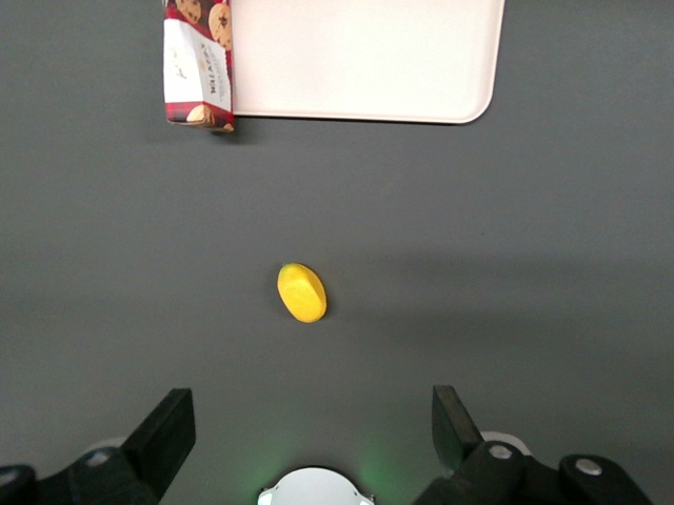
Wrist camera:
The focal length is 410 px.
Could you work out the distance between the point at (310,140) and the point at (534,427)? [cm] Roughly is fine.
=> Approx. 53 cm.
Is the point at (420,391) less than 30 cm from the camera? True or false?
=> False.
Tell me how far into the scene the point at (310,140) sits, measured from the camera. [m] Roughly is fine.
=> Approx. 0.51 m.
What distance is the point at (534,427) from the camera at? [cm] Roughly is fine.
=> Approx. 61 cm.
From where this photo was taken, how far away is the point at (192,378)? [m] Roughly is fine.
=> Approx. 0.62 m.
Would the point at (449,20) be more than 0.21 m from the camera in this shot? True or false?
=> True.
